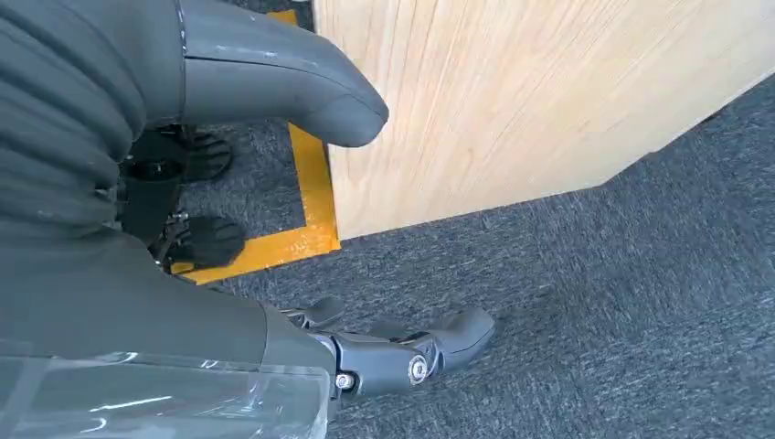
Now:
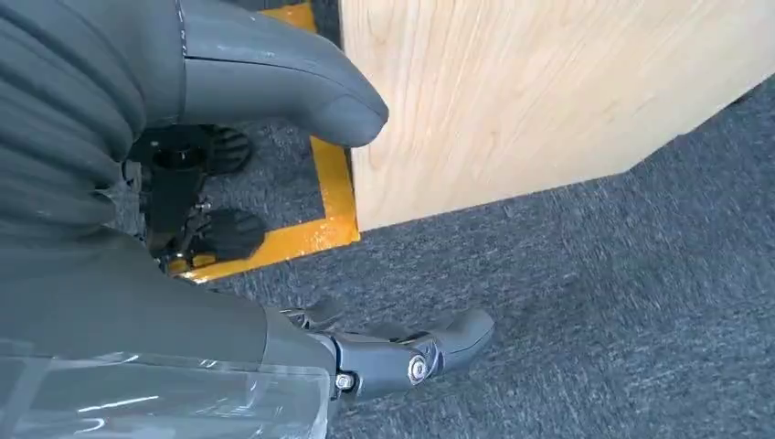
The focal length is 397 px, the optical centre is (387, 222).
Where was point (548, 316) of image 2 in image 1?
[524, 326]
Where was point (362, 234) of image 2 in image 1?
[342, 243]
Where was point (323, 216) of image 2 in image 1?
[303, 224]
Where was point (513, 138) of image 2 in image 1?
[489, 154]
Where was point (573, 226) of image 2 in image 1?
[549, 237]
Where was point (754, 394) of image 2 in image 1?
[716, 402]
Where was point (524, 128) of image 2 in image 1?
[500, 145]
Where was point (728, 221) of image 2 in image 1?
[696, 235]
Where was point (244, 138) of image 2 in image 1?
[225, 145]
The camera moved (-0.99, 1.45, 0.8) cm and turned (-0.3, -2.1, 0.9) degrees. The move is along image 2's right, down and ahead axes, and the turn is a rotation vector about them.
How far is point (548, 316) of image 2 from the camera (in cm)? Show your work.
Match in image 1: (524, 326)
Lens distortion: small
Corrected for the turn = (524, 326) rotated by (0.3, 2.1, -0.9) degrees = (542, 323)
Shift in y = 323 - 316 = 7 px, too small to triangulate
Estimated depth ≈ 72.8 cm
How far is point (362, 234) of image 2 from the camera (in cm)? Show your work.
Match in image 1: (342, 243)
Lens distortion: small
Corrected for the turn = (342, 243) rotated by (0.3, 2.1, -0.9) degrees = (357, 241)
Shift in y = 241 - 234 = 7 px, too small to triangulate
Estimated depth ≈ 76.2 cm
